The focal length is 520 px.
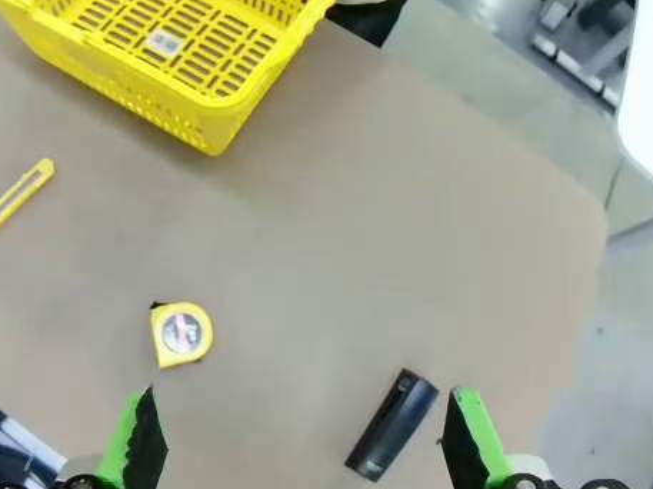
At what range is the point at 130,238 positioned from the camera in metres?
0.515

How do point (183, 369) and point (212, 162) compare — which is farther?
point (212, 162)

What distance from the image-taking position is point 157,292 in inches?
19.98

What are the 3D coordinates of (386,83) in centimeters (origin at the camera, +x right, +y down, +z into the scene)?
(7.5, -19.6, 61.3)

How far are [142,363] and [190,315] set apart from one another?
2.88 inches

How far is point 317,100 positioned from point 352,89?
4.6 centimetres

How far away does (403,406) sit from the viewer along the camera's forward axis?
18.85 inches

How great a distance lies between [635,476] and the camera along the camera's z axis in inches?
60.23

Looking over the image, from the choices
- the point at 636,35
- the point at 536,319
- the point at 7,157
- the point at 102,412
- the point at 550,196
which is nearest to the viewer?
the point at 102,412

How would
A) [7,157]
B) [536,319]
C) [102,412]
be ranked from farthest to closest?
[536,319] > [7,157] > [102,412]

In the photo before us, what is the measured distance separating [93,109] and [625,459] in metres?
1.914

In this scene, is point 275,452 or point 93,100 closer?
point 275,452

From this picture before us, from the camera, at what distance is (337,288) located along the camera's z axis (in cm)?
54.4

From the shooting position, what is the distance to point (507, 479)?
0.096 metres

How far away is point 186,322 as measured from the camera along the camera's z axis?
0.486m

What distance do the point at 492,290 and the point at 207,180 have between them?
0.342m

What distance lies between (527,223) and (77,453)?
571mm

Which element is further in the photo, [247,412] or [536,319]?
[536,319]

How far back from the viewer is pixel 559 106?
1.834m

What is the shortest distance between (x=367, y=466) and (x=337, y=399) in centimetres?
7.8

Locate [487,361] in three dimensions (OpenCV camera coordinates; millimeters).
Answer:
(183, 131, 557)

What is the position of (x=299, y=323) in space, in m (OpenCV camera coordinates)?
(-0.027, 0.081, 0.527)

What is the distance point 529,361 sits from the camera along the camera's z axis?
566mm
